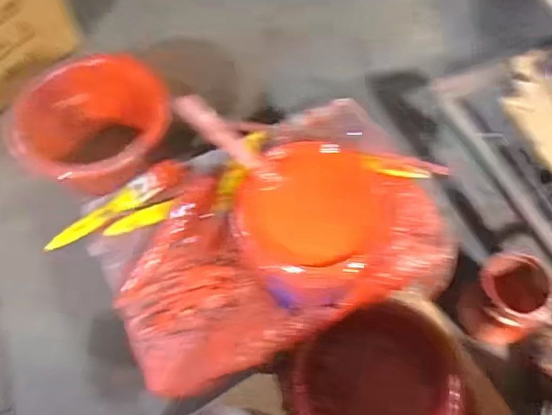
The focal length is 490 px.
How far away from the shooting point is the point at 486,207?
0.793 metres

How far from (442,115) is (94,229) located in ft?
1.717

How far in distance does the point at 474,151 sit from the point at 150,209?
1.550 feet

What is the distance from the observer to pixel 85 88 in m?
0.704

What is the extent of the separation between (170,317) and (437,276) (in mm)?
323

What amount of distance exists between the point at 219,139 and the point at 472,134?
1.455 feet

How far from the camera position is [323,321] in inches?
21.27

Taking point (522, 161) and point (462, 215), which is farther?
point (462, 215)

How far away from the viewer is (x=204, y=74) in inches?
35.12

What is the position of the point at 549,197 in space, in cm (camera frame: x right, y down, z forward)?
(39.2, -1.4, 67.2)

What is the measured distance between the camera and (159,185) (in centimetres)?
60.1

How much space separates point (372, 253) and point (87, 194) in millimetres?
367

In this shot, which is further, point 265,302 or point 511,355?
point 511,355

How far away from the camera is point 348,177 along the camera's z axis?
0.530 metres

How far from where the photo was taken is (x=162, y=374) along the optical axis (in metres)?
0.513

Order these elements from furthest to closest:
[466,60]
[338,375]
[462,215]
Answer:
1. [466,60]
2. [462,215]
3. [338,375]

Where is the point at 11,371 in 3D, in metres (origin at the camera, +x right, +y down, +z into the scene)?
(-0.446, 0.279, 0.836)

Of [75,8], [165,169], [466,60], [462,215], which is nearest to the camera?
[165,169]

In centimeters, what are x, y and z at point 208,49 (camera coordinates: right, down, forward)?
(-11.7, -27.7, 90.2)

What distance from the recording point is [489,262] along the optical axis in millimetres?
622

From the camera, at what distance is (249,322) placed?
21.06 inches

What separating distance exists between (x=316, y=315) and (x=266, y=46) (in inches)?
25.67

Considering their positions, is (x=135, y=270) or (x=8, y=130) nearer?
(x=135, y=270)
